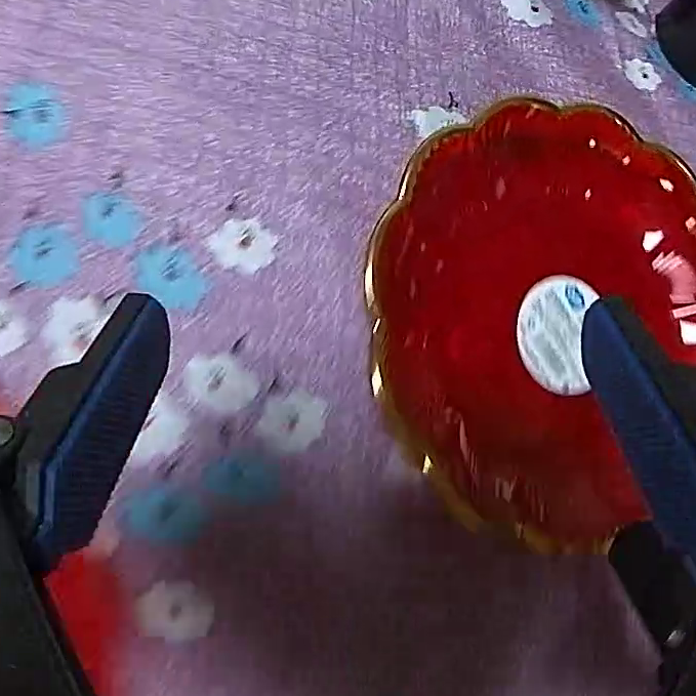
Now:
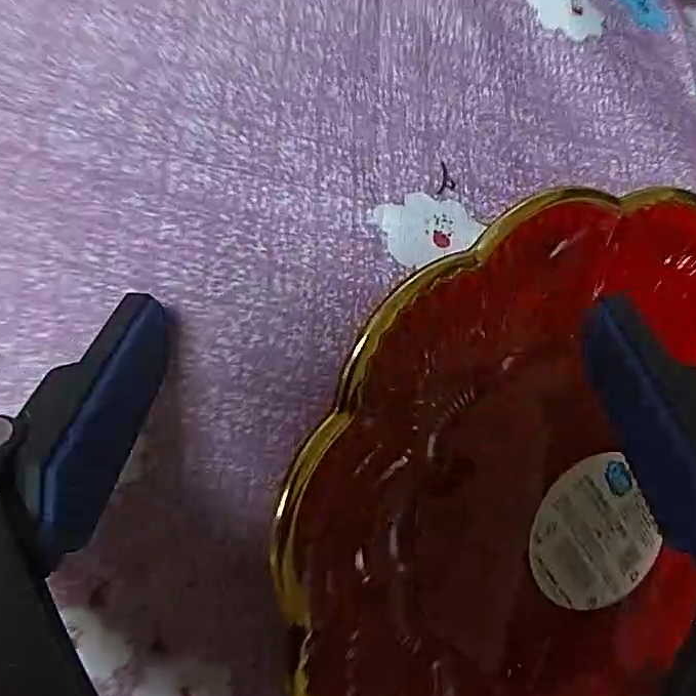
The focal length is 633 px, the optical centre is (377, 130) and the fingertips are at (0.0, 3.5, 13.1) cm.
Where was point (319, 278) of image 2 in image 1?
[381, 146]
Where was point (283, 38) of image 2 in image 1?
[350, 17]
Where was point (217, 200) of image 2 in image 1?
[320, 100]
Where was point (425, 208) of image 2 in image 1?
[440, 114]
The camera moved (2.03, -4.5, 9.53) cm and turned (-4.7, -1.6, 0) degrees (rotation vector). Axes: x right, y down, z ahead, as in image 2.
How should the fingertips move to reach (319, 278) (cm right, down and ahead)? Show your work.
Match in image 1: (381, 146)
Lens distortion: small
Corrected for the turn = (381, 146) rotated by (4.7, 1.6, 0) degrees = (399, 94)
Parallax in y = 94 - 278 = -184 px
Pixels from centre = 94 - 130 = -36 px
Depth = (focal length * move down - pixels from centre * move ahead) / parallax = (633 * (-4.5) - (-36) * 9.53) / (-184) = (-2848.5 - (-343.08)) / (-184) = -2505.42 / (-184) = 13.6 cm
Right of the camera = (x - centre x) * depth / focal length = (319 - 377) * 13.6 / 633 = -1.2 cm
Down from the camera = (y - centre y) * depth / focal length = (278 - 130) * 13.6 / 633 = 3.2 cm
Offset = (right, down, depth) - fingertips = (-1.2, 3.2, 13.6) - (0.0, 3.5, 13.1) = (-1.2, -0.3, 0.5) cm
Between the fingers? maybe
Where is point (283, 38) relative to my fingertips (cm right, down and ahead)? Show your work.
Match in image 1: (350, 17)
Lens distortion: small
Corrected for the turn = (350, 17) rotated by (4.7, 1.6, 0) degrees = (367, -37)
Parallax in x = 367 - 283 = 84 px
Pixels from centre = 367 - 377 = -10 px
Depth = (focal length * move right - pixels from centre * move ahead) / parallax = (633 * 2.03 - (-10) * 9.53) / 84 = (1284.99 - (-95.3)) / 84 = 1380.29 / 84 = 16.4 cm
Right of the camera = (x - centre x) * depth / focal length = (283 - 377) * 16.4 / 633 = -2.4 cm
Down from the camera = (y - centre y) * depth / focal length = (38 - 130) * 16.4 / 633 = -2.4 cm
Offset = (right, down, depth) - fingertips = (-2.4, -2.4, 16.4) - (0.0, 3.5, 13.1) = (-2.4, -5.9, 3.3) cm
Between the fingers? no
